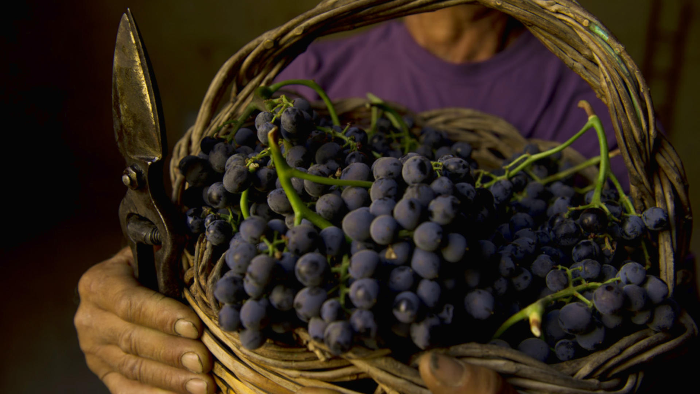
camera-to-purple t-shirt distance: 64.4 cm
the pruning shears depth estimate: 31.4 cm
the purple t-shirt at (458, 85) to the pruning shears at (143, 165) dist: 43.0 cm
